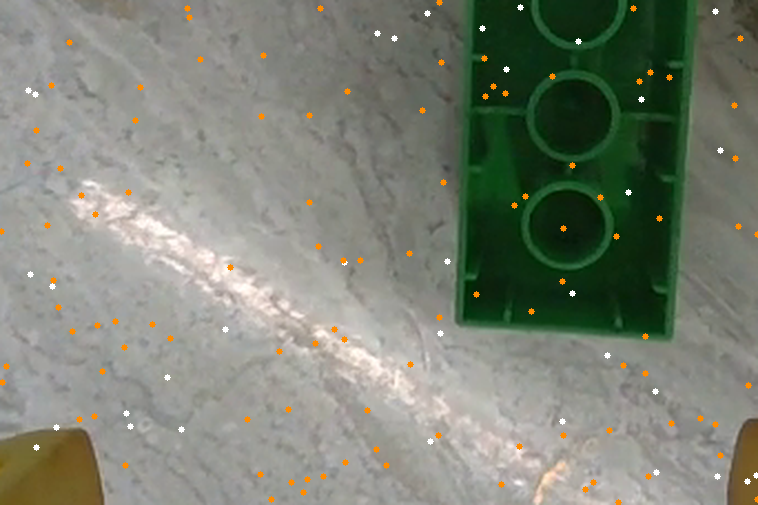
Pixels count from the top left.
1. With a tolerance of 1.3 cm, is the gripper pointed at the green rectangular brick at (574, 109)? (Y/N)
N
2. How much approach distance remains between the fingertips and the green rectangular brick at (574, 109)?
Close to 4.8 cm.
